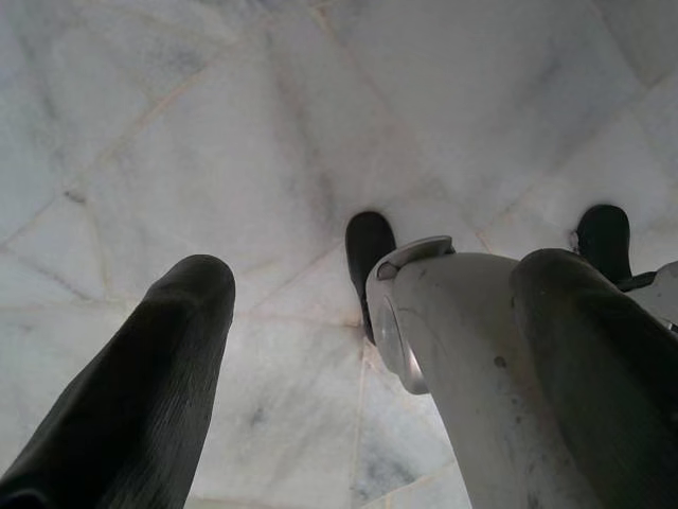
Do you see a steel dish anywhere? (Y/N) N
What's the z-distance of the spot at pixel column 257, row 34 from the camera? Close to 560 millimetres.
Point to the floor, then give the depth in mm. column 213, row 127, 573 millimetres
